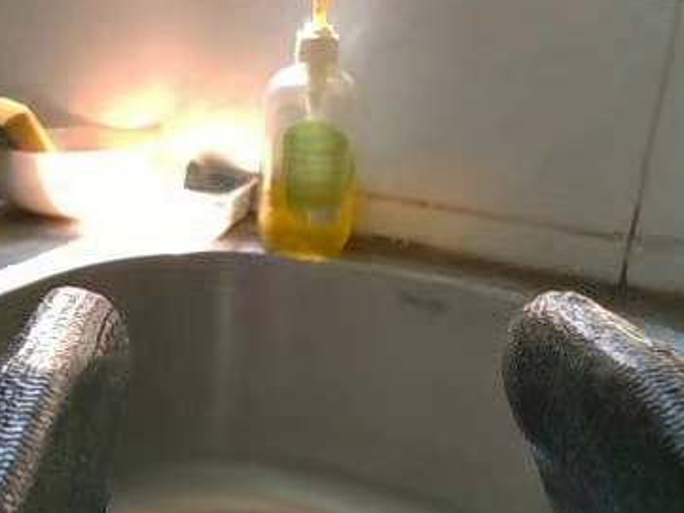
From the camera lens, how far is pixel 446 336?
528 millimetres

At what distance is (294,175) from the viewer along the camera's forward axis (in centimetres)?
53.3

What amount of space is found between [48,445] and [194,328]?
0.49 meters

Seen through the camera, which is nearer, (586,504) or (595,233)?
(586,504)

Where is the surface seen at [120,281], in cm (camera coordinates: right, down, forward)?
(-15.2, 1.7, 51.2)

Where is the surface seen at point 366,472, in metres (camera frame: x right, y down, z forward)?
(0.017, 0.159, 0.573)

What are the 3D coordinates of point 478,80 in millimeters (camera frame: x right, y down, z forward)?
(92, -121, 543)

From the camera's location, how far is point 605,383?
0.08 m

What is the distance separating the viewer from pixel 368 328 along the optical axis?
0.55 meters

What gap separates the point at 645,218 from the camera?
52.8 cm

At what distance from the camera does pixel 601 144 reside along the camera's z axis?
1.724ft

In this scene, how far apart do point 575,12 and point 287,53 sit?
0.677 ft

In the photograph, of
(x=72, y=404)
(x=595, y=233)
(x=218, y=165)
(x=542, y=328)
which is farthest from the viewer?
(x=218, y=165)

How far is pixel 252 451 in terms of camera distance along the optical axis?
0.58 m

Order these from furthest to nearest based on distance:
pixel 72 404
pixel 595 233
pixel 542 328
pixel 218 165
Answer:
pixel 218 165 → pixel 595 233 → pixel 542 328 → pixel 72 404

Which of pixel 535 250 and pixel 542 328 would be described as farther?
pixel 535 250

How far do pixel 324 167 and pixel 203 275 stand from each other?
0.12m

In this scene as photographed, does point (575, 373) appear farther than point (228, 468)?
No

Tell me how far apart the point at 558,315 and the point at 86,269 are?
443mm

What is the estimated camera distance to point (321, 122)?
0.53 meters

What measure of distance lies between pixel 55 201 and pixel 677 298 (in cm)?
44.2

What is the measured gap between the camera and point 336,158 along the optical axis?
0.53 meters

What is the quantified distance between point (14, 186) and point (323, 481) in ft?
1.07
